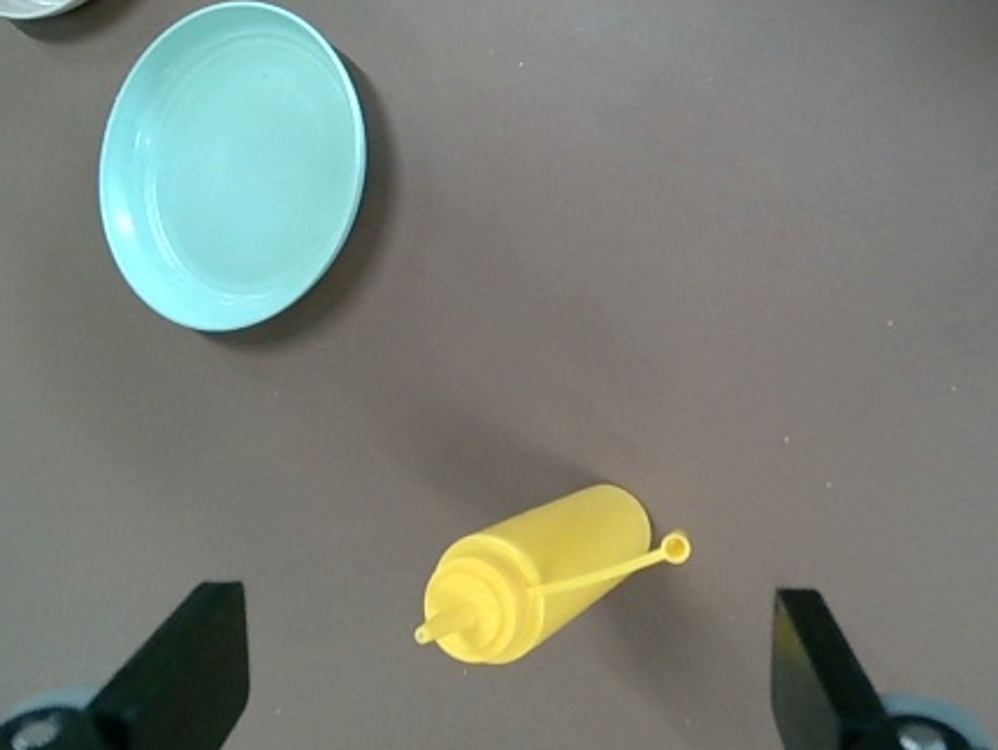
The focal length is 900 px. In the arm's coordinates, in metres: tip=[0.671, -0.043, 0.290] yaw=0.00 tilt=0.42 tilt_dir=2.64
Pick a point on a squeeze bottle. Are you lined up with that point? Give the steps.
Squeeze bottle: pixel (532, 577)
Going straight down, the gripper lands at: (766, 446)
Error right in the picture ~ -0.064 m
Error up in the picture ~ -0.035 m
Picture right, in the arm's axes = (cos(yaw), sin(yaw)) = (cos(0.00), sin(0.00)) = (1.000, 0.000)
Picture up, in the arm's axes = (-sin(yaw), cos(yaw)) = (0.000, 1.000)
Move = error right * picture right + error up * picture up = -0.064 * (1.000, 0.000) + (-0.035) * (0.000, 1.000) = (-0.064, -0.035) m
New position = tip + move = (0.671, -0.043) + (-0.064, -0.035) = (0.607, -0.078) m
Length of the move = sqrt((-0.064)**2 + (-0.035)**2) = 0.073 m
Lined up (within 0.02 m)? 0.073 >= 0.02, so no
